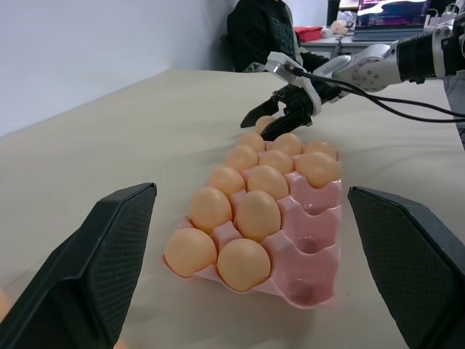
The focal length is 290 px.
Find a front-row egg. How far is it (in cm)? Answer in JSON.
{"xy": [257, 214], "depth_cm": 24.1}
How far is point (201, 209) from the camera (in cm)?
25.0
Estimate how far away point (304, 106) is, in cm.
40.2
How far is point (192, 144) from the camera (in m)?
0.463
